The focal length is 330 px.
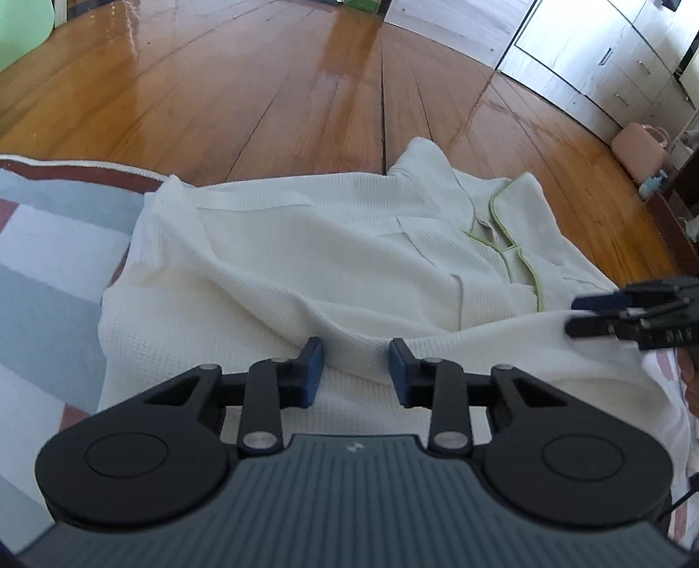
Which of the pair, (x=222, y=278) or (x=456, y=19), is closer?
(x=222, y=278)

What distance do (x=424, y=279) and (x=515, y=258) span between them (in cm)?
12.7

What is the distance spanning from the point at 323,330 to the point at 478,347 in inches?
3.55

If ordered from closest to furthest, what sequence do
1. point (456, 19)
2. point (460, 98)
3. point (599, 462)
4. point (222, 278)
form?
1. point (599, 462)
2. point (222, 278)
3. point (460, 98)
4. point (456, 19)

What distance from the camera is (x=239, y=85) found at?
1.107ft

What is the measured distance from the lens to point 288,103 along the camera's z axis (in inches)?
13.38

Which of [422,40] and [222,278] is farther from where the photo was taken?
[422,40]

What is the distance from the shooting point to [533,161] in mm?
497

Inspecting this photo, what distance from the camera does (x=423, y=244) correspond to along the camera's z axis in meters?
0.23

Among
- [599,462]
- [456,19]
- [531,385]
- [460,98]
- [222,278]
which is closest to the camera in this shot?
[599,462]

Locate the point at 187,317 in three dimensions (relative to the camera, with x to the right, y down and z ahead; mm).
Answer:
(-85, 18, 153)

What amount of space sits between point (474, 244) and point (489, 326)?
0.11 metres

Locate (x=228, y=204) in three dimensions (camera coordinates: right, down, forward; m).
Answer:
(-0.083, -0.051, 0.202)

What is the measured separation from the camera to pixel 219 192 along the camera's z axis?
205 millimetres

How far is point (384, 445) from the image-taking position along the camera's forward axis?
61 mm

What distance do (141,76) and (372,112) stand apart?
1.058 ft

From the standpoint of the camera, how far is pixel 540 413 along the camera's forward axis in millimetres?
65

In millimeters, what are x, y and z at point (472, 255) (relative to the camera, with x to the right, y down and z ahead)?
(92, -20, 238)

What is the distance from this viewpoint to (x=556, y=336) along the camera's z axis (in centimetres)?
19.9

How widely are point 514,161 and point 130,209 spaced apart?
519 millimetres

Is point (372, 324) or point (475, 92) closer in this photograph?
point (372, 324)

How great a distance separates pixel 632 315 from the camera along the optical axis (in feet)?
0.55

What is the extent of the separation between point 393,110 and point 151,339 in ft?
1.35
